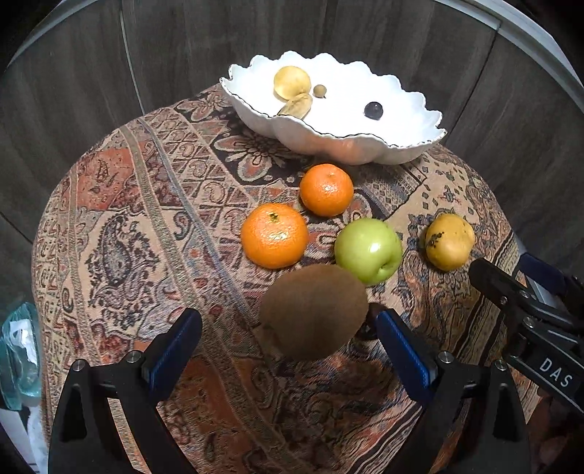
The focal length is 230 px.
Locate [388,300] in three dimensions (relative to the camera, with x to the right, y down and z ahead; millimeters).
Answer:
(77, 41, 159)

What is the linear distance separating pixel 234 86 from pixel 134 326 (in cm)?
26.9

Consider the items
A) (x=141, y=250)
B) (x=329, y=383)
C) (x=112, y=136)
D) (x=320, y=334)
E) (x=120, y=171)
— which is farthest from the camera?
(x=112, y=136)

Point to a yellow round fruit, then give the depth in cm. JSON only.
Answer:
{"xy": [292, 81], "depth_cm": 24.8}

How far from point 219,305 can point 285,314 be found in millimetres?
62

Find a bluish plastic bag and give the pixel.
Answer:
(18,350)

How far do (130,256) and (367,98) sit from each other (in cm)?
39.2

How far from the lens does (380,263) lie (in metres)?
0.136

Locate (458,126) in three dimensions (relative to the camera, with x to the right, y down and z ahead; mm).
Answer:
(320, -228, 286)

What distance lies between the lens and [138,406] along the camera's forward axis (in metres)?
0.041

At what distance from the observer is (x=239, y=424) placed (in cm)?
10.7

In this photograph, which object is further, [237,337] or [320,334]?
[237,337]

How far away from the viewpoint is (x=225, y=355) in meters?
0.131

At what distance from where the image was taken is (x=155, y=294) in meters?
0.144

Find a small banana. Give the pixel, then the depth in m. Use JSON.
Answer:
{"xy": [297, 105], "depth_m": 0.227}

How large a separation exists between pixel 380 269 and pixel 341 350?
6.1 cm

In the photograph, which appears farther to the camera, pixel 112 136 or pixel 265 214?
pixel 112 136

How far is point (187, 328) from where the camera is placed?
0.091m

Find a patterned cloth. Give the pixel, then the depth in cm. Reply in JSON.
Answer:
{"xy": [146, 218], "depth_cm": 17.6}

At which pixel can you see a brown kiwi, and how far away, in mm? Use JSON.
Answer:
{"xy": [314, 317], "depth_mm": 107}

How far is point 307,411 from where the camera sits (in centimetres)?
11.6

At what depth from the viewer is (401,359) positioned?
0.260ft

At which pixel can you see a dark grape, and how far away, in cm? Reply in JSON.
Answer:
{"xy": [373, 109], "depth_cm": 26.8}
